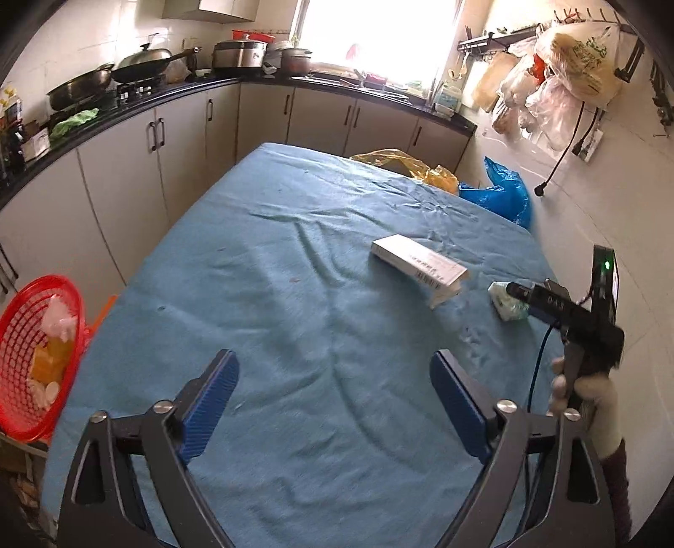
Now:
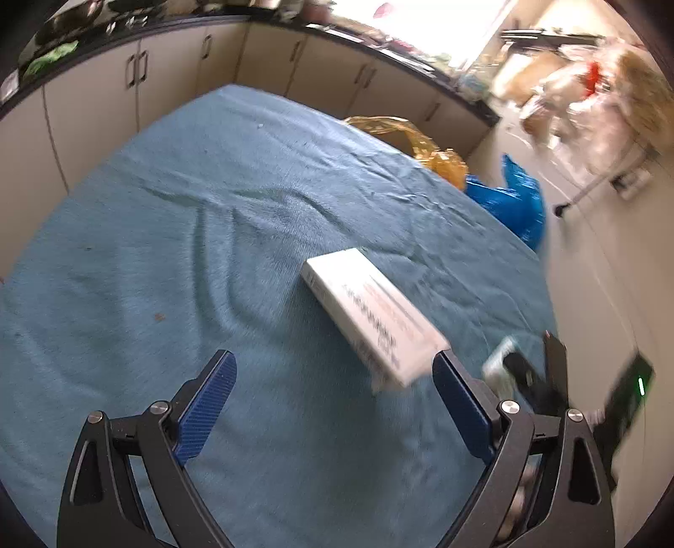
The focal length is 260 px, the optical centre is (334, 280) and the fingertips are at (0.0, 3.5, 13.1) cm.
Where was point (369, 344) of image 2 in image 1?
[423, 272]
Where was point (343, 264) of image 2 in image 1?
[394, 241]
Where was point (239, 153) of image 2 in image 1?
[303, 189]
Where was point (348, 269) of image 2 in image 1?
[398, 242]
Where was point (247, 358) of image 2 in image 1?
[356, 294]
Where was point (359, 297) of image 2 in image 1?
[410, 254]
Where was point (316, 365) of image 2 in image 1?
[394, 295]
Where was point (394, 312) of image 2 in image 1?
[432, 258]
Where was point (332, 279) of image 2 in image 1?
[391, 248]
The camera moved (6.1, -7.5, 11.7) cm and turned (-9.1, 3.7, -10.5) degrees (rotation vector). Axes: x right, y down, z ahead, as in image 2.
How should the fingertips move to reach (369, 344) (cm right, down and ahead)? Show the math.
In image 1: (423, 272)
Lens distortion: small
Corrected for the turn = (423, 272) rotated by (9.1, -3.7, 10.5) degrees = (409, 246)
Parallax in y = 246 - 344 = -98 px
Pixels from centre = 246 - 280 = -34 px
Depth = (focal length * move down - pixels from centre * move ahead) / parallax = (260 * (-7.5) - (-34) * 11.7) / (-98) = (-1950 - (-397.8)) / (-98) = -1552.2 / (-98) = 15.8 cm
Right of the camera = (x - centre x) * depth / focal length = (369 - 334) * 15.8 / 260 = 2.1 cm
Down from the camera = (y - centre y) * depth / focal length = (344 - 280) * 15.8 / 260 = 3.9 cm
From the fingertips = (right, down, depth) - fingertips = (2.1, 3.9, 15.8) - (0.0, 3.5, 13.1) = (2.1, 0.4, 2.7) cm
Is that point where the fingertips would close? no
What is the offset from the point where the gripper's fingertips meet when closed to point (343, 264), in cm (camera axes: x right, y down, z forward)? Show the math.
In image 1: (394, 241)
Lens distortion: small
Corrected for the turn = (394, 241) rotated by (9.1, -3.7, 10.5) degrees = (388, 209)
Parallax in y = 209 - 264 = -55 px
Pixels from centre = 209 - 280 = -71 px
Depth = (focal length * move down - pixels from centre * move ahead) / parallax = (260 * (-7.5) - (-71) * 11.7) / (-55) = (-1950 - (-830.7)) / (-55) = -1119.3 / (-55) = 20.4 cm
Right of the camera = (x - centre x) * depth / focal length = (343 - 334) * 20.4 / 260 = 0.7 cm
Down from the camera = (y - centre y) * depth / focal length = (264 - 280) * 20.4 / 260 = -1.3 cm
From the fingertips = (right, down, depth) - fingertips = (0.7, -1.3, 20.4) - (0.0, 3.5, 13.1) = (0.7, -4.8, 7.3) cm
Is that point where the fingertips would close? no
